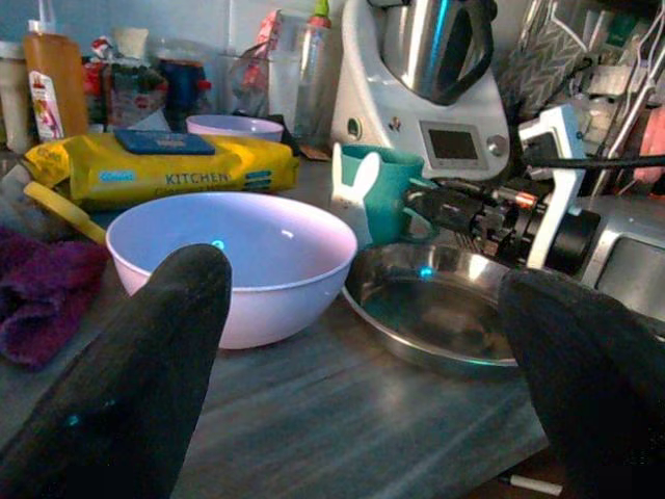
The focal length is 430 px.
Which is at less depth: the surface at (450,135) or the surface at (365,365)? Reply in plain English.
Between the surface at (450,135) and the surface at (365,365), the one more in the foreground is the surface at (365,365).
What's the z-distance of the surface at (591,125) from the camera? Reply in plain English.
The surface at (591,125) is at a depth of 93.4 centimetres.
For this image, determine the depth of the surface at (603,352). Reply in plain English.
Along the camera's viewing axis, the surface at (603,352) is 6.6 centimetres out.
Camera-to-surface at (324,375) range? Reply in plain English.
From the lens, the surface at (324,375) is about 23.5 centimetres away.
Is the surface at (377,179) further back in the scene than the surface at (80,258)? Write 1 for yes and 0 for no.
1
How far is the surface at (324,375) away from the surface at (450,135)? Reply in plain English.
distance from the surface at (324,375) to the surface at (450,135) is roughly 53.3 centimetres
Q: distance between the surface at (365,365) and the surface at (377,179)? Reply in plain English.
The vector from the surface at (365,365) to the surface at (377,179) has a length of 15.1 centimetres.
